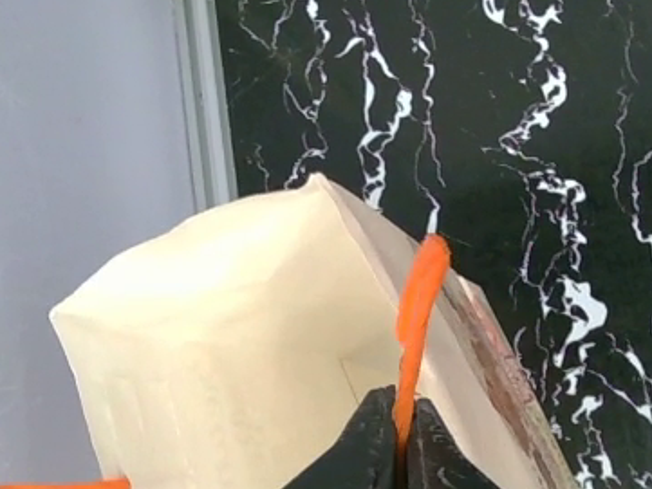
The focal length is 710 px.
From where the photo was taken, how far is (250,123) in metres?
0.567

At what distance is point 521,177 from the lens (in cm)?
47.0

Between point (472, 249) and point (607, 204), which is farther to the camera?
point (472, 249)

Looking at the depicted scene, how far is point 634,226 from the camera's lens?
1.421ft

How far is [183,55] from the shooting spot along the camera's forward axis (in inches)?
24.43

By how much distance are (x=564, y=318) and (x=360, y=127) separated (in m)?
0.203

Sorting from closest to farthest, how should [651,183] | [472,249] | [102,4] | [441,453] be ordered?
1. [441,453]
2. [651,183]
3. [472,249]
4. [102,4]

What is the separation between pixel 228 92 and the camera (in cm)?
58.0

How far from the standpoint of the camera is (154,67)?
0.613m

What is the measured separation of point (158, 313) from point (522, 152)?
295 millimetres

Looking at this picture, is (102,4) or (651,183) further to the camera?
(102,4)

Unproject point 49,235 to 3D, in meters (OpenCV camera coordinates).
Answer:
(-0.171, -0.004, 0.465)

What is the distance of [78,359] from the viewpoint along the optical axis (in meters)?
0.256

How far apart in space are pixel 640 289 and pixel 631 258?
0.068ft

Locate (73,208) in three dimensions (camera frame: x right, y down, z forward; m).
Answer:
(-0.164, -0.022, 0.491)

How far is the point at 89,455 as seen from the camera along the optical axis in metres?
0.448

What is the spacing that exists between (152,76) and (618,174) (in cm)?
37.7

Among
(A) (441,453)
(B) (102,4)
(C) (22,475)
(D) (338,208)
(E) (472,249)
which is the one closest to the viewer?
(A) (441,453)

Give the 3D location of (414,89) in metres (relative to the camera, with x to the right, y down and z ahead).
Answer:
(0.064, -0.111, 0.514)

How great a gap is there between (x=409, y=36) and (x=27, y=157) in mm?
269

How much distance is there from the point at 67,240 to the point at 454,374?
32.3 cm

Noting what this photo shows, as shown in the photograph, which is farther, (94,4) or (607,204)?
(94,4)

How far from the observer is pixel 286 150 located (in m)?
0.549
